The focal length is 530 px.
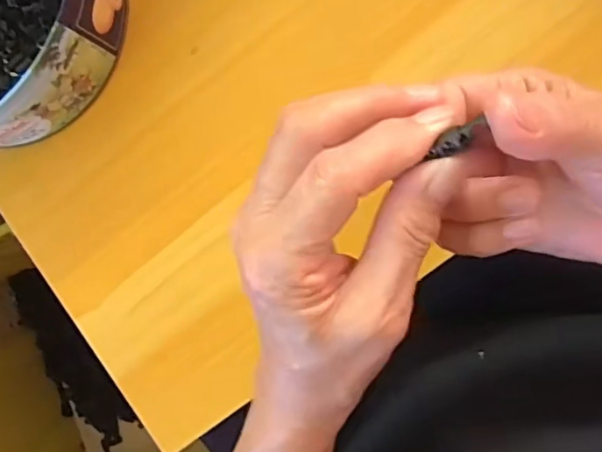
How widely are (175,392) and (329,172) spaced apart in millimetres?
244

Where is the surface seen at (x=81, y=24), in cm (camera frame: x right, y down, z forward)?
(-13.1, -11.9, 28.8)

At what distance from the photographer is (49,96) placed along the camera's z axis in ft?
0.985

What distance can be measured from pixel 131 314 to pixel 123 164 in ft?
0.335

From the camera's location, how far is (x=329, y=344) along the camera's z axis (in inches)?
7.95

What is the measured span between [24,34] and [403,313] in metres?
0.303

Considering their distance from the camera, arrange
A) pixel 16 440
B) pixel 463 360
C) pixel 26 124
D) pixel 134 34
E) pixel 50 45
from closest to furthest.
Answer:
pixel 50 45 → pixel 26 124 → pixel 134 34 → pixel 463 360 → pixel 16 440

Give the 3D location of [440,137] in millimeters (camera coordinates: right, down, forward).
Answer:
(46, -31, 185)

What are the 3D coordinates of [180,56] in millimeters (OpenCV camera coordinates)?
(-82, -115, 341)

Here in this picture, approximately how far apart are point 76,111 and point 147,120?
0.161ft

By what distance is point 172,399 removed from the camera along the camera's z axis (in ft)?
1.185

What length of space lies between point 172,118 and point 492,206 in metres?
0.217

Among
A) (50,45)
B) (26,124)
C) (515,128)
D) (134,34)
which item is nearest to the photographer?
(515,128)

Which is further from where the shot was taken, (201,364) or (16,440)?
(16,440)

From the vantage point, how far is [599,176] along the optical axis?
207 mm

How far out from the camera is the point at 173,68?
1.121 ft

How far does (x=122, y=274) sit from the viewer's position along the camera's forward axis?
1.157ft

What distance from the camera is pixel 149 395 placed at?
0.358 m

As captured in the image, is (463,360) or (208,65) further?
(463,360)

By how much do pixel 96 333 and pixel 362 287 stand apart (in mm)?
230

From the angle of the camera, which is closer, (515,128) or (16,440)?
(515,128)

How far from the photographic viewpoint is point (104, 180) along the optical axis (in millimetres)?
348

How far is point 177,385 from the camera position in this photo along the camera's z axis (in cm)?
36.1
